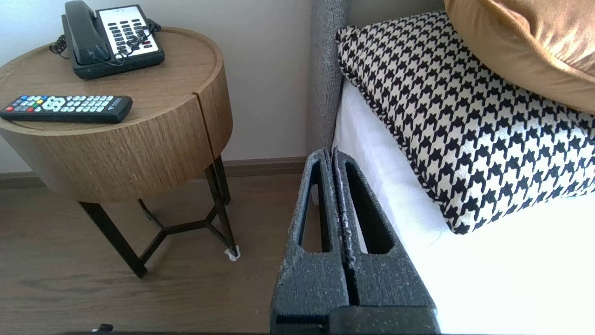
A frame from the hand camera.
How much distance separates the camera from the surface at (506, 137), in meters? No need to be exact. The surface at (506, 137) sits about 0.31 m away.
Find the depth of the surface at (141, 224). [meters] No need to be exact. Somewhere near 1.08 m.
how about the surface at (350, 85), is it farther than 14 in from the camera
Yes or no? yes
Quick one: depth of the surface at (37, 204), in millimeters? Around 1139 mm.
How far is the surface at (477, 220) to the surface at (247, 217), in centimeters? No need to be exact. Somewhere around 91 cm.
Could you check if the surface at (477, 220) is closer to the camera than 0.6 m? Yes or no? yes
